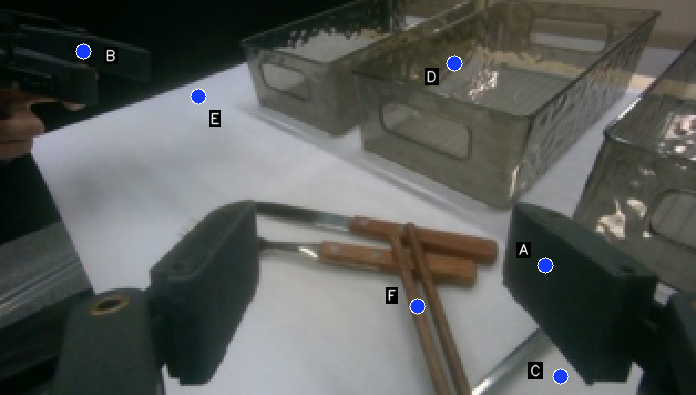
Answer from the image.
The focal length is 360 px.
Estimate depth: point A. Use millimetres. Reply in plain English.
Point A has a depth from the camera of 82 millimetres.
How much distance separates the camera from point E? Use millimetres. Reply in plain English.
Looking through the camera, point E is about 494 millimetres away.
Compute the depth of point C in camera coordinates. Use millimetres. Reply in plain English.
The camera sees point C at a depth of 170 millimetres.
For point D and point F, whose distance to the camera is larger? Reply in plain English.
As for point D and point F, the farther away is point D.
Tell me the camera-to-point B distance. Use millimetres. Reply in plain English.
Point B appears at a camera distance of 279 millimetres.
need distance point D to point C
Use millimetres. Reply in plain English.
In the real scene, point D and point C are separated by 339 millimetres, point to point.
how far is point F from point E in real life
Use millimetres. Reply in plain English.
The distance of point E from point F is about 437 millimetres.
